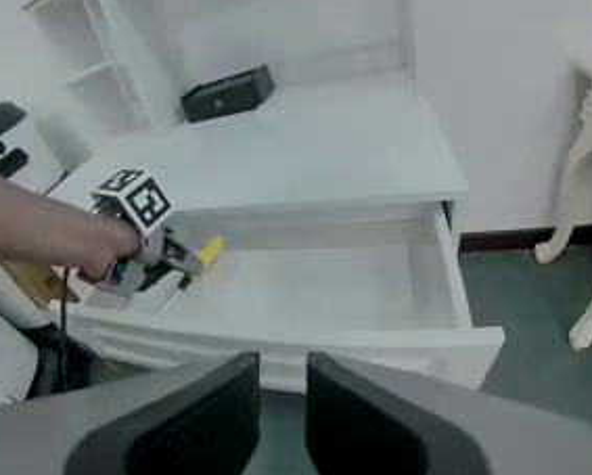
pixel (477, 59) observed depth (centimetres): 72.2
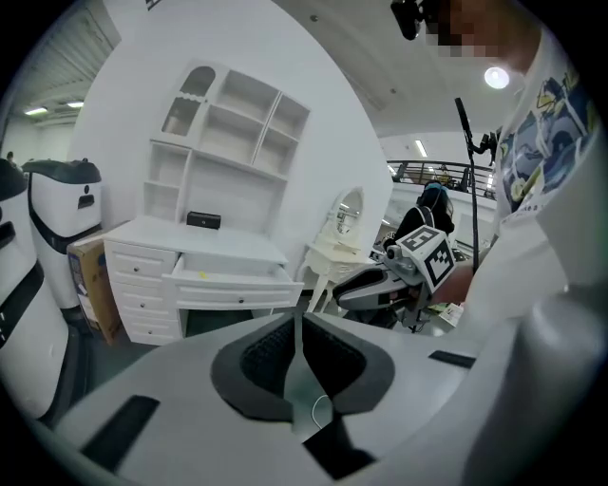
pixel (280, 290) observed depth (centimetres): 63.1
